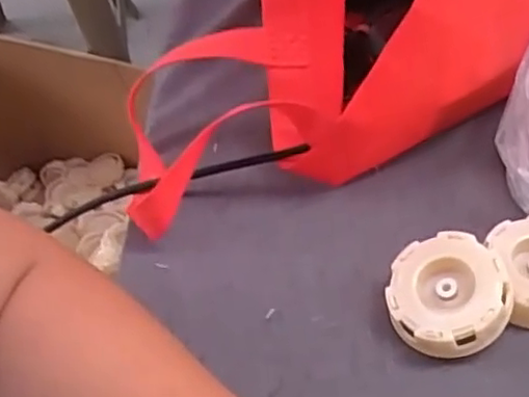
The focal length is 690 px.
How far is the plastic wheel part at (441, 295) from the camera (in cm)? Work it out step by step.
Endpoints: (384, 296), (513, 296)
True size ≈ 7.0 cm
Apparent size = 513 - 384 = 129 px
Depth = focal length * true size / apparent size = 690 * 7.0 / 129 = 37.4 cm
